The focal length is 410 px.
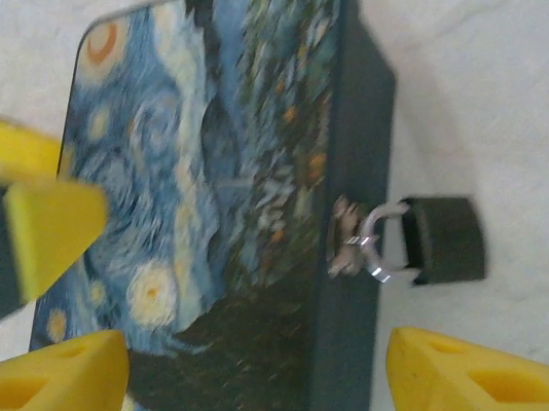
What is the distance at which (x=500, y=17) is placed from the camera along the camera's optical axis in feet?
0.540

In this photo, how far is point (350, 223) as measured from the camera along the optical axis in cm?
12.1

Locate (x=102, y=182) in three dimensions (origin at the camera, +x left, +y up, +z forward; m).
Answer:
(0.068, 0.009, 0.156)

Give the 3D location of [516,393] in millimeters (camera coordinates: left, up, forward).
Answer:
(-42, -33, 74)

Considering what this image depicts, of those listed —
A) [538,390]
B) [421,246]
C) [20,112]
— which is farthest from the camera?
[20,112]

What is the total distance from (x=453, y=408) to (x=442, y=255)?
0.076 meters

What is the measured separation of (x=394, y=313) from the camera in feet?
0.555

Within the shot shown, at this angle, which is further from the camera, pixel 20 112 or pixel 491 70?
pixel 20 112

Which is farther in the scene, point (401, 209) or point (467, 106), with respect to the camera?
point (467, 106)

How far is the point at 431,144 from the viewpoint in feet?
0.560

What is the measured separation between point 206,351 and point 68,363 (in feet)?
0.178

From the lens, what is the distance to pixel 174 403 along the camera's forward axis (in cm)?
12.5

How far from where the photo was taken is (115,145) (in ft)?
0.507

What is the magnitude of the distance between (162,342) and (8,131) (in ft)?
0.406

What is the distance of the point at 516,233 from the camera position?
0.152 metres

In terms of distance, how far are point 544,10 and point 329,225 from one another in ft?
0.416

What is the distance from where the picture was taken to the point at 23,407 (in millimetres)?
59

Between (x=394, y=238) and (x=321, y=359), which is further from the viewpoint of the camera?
(x=394, y=238)

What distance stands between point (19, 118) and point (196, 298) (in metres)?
0.313

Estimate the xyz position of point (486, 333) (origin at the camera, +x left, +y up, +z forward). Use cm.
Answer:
(-7.8, -4.7, 15.3)

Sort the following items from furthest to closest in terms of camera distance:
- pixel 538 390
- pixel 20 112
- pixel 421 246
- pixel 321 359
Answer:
1. pixel 20 112
2. pixel 421 246
3. pixel 321 359
4. pixel 538 390

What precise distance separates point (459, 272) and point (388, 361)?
0.193 ft

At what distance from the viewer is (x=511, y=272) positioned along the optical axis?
0.152 m
